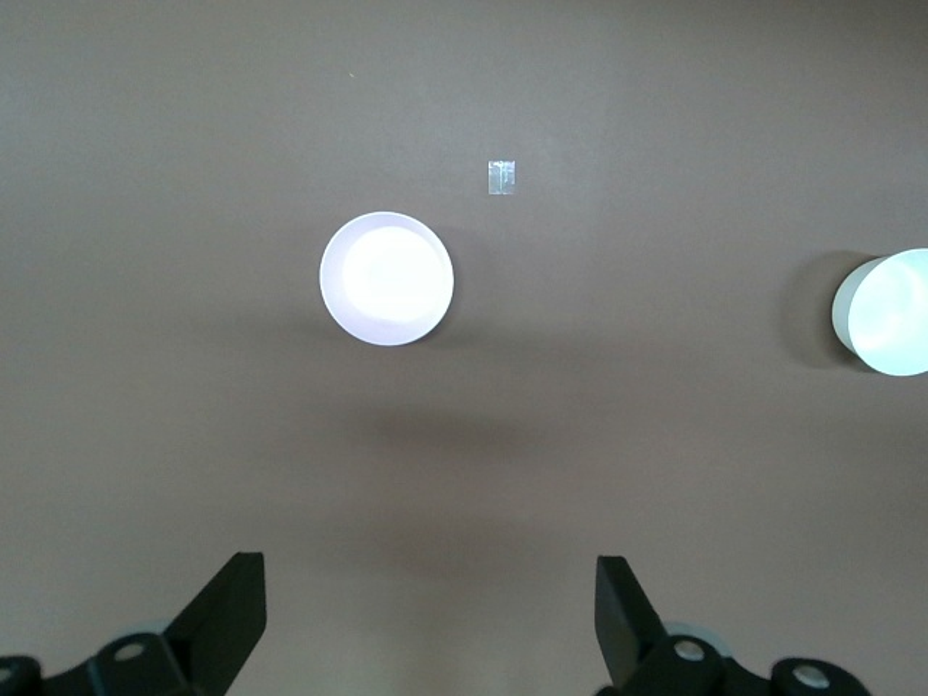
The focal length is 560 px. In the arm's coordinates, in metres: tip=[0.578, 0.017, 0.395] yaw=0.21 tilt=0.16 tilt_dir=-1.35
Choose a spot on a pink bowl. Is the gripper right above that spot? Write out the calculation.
Pink bowl: at (386, 279)
Going straight down, the gripper lands at: (456, 317)
Offset right in the picture ≈ -0.066 m
Offset up in the picture ≈ 0.040 m
Picture right, in the arm's axes = (cos(yaw), sin(yaw)) = (cos(0.21), sin(0.21)) = (0.978, 0.208)
Picture up, in the arm's axes = (-sin(yaw), cos(yaw)) = (-0.208, 0.978)
Move = offset right × picture right + offset up × picture up = -0.066 × (0.978, 0.208) + 0.040 × (-0.208, 0.978) = (-0.073, 0.025) m
Target = tip + move = (0.578, 0.017) + (-0.073, 0.025) = (0.505, 0.042) m
Length of the move = √((-0.073)² + 0.025²) = 0.077 m
Lined up (within 0.02 m)? 0.077 ≥ 0.02, so no
